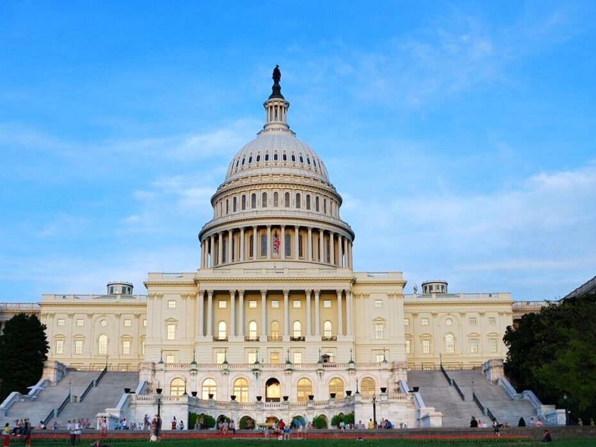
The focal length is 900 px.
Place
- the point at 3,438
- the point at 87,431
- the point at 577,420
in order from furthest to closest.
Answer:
the point at 577,420 > the point at 87,431 > the point at 3,438

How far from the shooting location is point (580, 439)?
51671mm

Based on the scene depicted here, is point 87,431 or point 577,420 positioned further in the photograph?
point 577,420

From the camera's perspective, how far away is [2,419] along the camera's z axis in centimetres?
6969

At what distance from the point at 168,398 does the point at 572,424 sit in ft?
101

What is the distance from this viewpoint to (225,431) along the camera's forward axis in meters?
56.1

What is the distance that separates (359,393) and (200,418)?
1272cm

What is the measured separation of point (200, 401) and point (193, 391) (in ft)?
23.8

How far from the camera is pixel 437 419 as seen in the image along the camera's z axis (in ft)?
215

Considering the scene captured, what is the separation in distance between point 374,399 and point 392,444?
22.7 meters

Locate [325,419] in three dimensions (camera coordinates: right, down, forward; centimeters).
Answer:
(216, 1545, 7093)

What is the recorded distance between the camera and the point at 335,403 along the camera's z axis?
73073 mm

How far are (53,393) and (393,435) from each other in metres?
37.0

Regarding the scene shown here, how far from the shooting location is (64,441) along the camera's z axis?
166ft

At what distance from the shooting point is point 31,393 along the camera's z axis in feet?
254

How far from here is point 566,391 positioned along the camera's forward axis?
64765mm

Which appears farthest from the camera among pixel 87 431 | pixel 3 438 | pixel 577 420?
pixel 577 420

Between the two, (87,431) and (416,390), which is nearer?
(87,431)

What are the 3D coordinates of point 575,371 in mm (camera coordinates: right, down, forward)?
(18286, 9798, 59620)

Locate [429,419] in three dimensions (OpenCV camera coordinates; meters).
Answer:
(9.62, 14.32, 65.89)

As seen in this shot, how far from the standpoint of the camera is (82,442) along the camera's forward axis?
50.2 meters

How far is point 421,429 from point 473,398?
75.8ft

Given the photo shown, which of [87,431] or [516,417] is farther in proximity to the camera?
[516,417]
